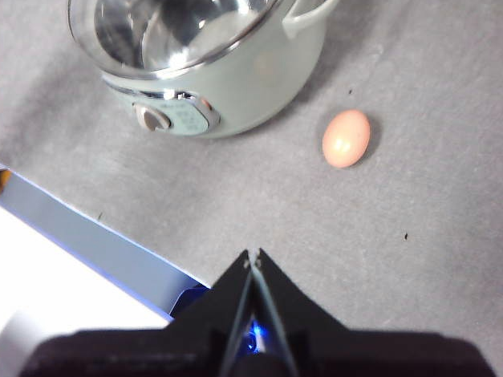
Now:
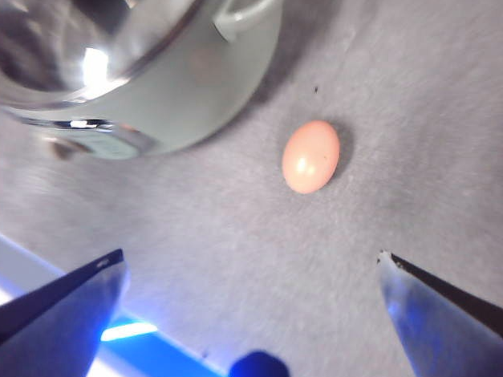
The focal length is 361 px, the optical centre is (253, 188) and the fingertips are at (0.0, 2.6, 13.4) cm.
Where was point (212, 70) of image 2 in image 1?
[274, 62]
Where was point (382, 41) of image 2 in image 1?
[404, 55]
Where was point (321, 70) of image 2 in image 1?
[354, 77]
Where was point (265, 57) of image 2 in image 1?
[312, 62]
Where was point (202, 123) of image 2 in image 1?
[260, 108]
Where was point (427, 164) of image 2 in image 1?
[441, 147]
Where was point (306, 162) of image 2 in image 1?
[343, 140]
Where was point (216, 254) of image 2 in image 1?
[261, 221]
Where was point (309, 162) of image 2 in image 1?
[345, 140]
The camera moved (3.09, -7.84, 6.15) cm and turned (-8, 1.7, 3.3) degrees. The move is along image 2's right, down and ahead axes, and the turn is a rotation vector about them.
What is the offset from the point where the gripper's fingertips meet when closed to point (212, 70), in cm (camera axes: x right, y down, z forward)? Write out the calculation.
Same point in image 1: (274, 62)
Lens distortion: small
With the camera's turn undone = (274, 62) rotated by (8, -1.7, -3.3) degrees = (255, 2)
Shift in y = 2 − 70 = -68 px
Pixels from centre = 2 − 188 = -186 px
Depth = (focal length × move down − pixels from centre × move ahead) / shift = (361 × (-7.84) − (-186) × 6.15) / (-68) = (-2830.24 − (-1143.9)) / (-68) = -1686.34 / (-68) = 24.8 cm
Right of the camera = (x − centre x) × depth / focal length = (212 − 253) × 24.8 / 361 = -2.8 cm
Down from the camera = (y − centre y) × depth / focal length = (70 − 188) × 24.8 / 361 = -8.1 cm
From the fingertips = (right, down, depth) − fingertips = (-2.8, -8.1, 24.8) − (0.0, 2.6, 13.4) = (-2.8, -10.7, 11.4) cm
Between the fingers? no
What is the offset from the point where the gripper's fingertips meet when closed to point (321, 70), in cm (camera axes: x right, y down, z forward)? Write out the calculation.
Same point in image 1: (354, 77)
Lens distortion: small
With the camera's turn undone = (354, 77) rotated by (8, -1.7, -3.3) degrees = (340, 14)
Shift in y = 14 − 70 = -56 px
Pixels from centre = 14 − 188 = -174 px
Depth = (focal length × move down − pixels from centre × move ahead) / shift = (361 × (-7.84) − (-174) × 6.15) / (-56) = (-2830.24 − (-1070.1)) / (-56) = -1760.14 / (-56) = 31.4 cm
Right of the camera = (x − centre x) × depth / focal length = (321 − 253) × 31.4 / 361 = 5.9 cm
Down from the camera = (y − centre y) × depth / focal length = (70 − 188) × 31.4 / 361 = -10.3 cm
From the fingertips = (right, down, depth) − fingertips = (5.9, -10.3, 31.4) − (0.0, 2.6, 13.4) = (5.9, -12.9, 18.0) cm
Between the fingers? no
